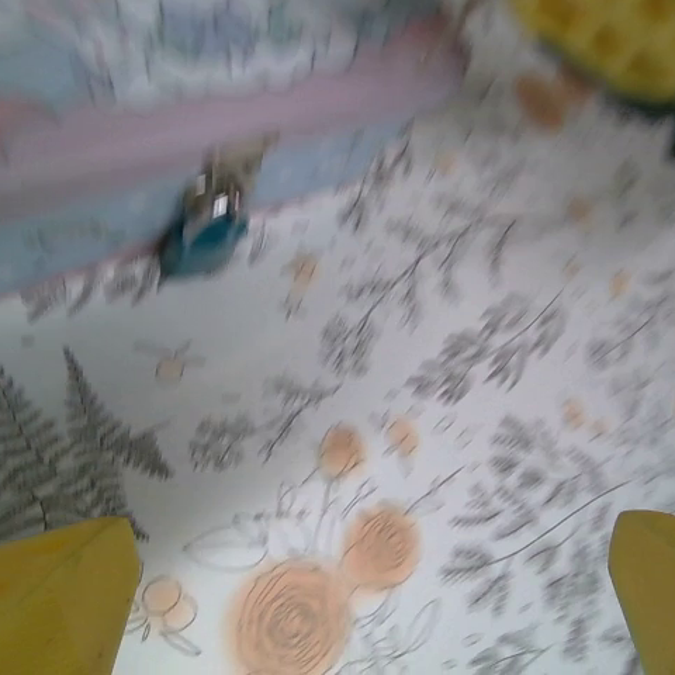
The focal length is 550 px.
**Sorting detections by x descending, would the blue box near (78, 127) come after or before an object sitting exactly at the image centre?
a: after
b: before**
a

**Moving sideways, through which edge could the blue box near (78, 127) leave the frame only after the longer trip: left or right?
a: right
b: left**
a

